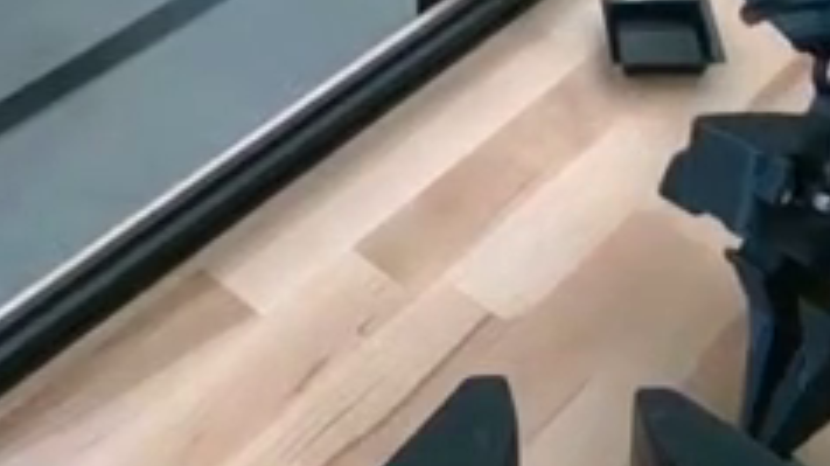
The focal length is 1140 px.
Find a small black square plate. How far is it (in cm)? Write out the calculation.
Pixel: (663, 43)
Opposite edges: (607, 35), (716, 35)
Size in the image = 716 - 607 = 109 px
Physical size ≈ 6.0 cm
Distance = focal length × physical size / size in the image = 1140 × 6.0 / 109 = 62.8 cm
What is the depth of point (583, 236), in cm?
54.6
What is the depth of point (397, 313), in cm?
51.4
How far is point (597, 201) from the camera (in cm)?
56.2
